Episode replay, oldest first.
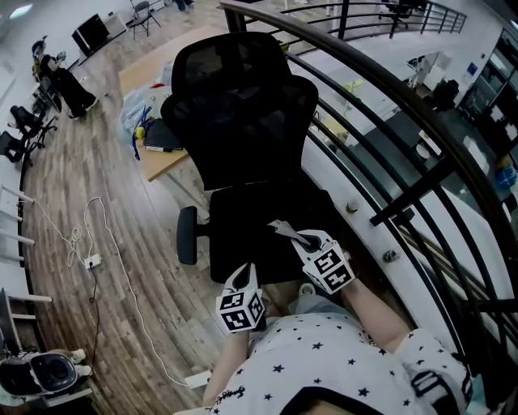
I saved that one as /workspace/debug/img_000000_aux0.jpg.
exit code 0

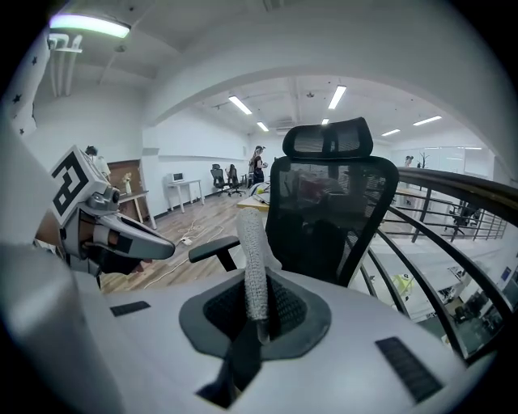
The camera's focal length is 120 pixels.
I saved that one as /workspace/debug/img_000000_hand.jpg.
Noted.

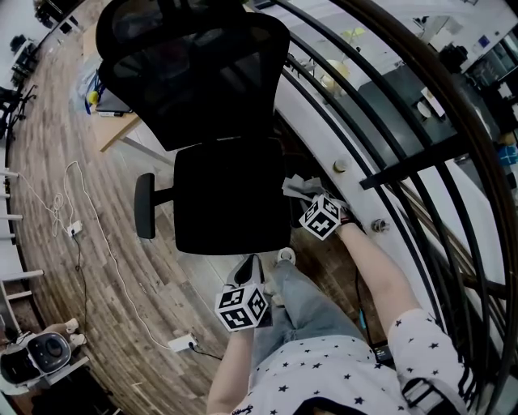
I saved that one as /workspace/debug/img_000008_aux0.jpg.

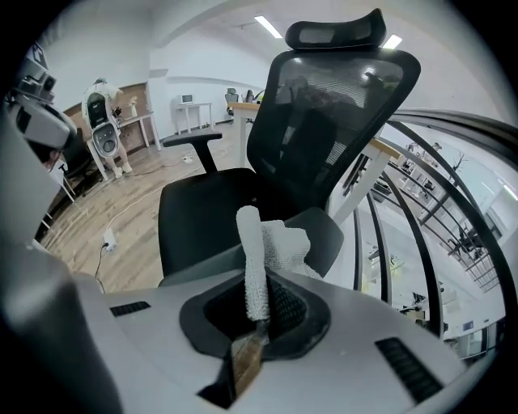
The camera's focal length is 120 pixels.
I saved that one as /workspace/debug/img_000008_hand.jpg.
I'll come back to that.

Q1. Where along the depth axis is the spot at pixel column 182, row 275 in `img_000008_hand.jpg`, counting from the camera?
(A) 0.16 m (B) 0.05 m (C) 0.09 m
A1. (C)

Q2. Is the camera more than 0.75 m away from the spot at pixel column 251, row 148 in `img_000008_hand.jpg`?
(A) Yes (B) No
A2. (B)

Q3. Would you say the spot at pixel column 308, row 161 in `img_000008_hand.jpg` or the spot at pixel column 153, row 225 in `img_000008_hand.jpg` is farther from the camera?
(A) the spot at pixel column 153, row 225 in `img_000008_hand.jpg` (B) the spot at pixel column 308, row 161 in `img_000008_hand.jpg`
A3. (A)

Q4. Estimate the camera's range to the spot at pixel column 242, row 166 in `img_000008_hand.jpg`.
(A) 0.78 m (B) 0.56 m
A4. (A)

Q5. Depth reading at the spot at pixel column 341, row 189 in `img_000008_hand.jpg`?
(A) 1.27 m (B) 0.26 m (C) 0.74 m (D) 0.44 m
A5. (A)

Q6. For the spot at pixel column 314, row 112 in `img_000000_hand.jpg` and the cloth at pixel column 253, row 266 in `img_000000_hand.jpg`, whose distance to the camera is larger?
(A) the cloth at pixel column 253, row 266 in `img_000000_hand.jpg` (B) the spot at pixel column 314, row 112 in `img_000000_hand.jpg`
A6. (B)

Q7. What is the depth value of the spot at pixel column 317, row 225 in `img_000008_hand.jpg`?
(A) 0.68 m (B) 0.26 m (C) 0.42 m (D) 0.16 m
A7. (D)

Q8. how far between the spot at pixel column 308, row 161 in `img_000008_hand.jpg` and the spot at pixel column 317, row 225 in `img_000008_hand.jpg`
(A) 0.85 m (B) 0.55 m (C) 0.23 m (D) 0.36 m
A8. (C)

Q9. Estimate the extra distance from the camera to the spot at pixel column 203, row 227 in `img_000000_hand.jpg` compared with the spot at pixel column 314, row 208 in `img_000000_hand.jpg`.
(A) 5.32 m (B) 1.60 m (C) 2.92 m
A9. (B)

